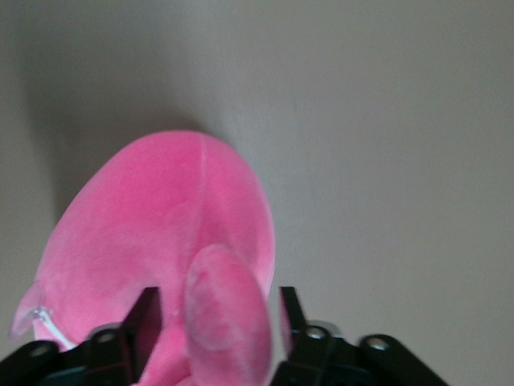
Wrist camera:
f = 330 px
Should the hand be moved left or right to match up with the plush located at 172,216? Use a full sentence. To reach the plush located at 172,216, the hand has to go left.
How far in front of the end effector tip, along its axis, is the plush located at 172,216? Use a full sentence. Moving straight along its axis, the tool tip reaches the level of the plush located at 172,216 after 0.014 meters.
